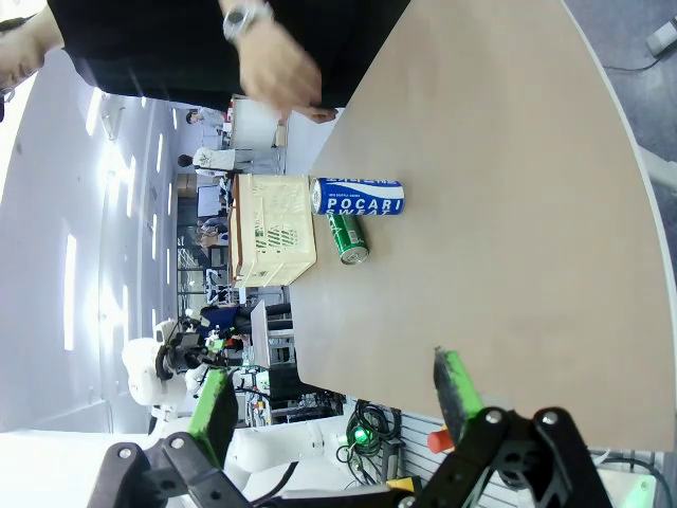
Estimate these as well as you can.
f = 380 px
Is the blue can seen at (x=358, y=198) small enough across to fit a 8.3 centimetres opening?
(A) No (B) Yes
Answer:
B
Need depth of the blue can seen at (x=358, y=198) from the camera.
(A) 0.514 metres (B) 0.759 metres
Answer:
A
